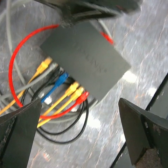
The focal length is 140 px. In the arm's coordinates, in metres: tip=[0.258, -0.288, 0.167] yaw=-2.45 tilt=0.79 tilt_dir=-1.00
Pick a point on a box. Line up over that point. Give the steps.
Box: at (86, 63)
Spot straight below the gripper: (72, 87)
Offset right in the image ≈ 0.029 m
Offset up in the image ≈ 0.049 m
Image right, in the arm's axes = (cos(yaw), sin(yaw)) = (cos(-2.45), sin(-2.45)) = (-0.770, -0.638)
Image up, in the arm's axes = (-sin(yaw), cos(yaw)) = (0.638, -0.770)
Move = offset right · image right + offset up · image up = 0.029 · (-0.770, -0.638) + 0.049 · (0.638, -0.770) = (0.009, -0.056) m
New position = tip + move = (0.258, -0.288) + (0.009, -0.056) = (0.267, -0.344) m
Distance to move = √(0.009² + (-0.056)²) = 0.057 m
Lined up before moving (within 0.02 m)? 0.057 ≥ 0.02, so no
